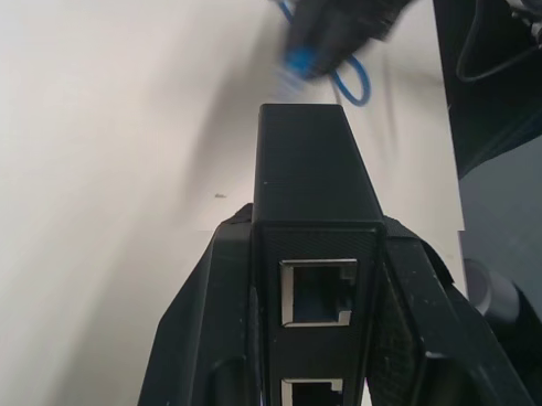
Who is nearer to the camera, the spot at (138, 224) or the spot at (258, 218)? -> I'd say the spot at (258, 218).
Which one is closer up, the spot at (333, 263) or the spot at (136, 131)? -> I'd say the spot at (333, 263).
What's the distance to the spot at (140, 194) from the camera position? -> It's roughly 21.9 cm from the lens.
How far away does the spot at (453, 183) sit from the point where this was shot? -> That's 30.9 cm.
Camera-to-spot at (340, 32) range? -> That's 21.0 cm.
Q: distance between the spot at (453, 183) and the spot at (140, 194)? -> About 21.5 cm apart.
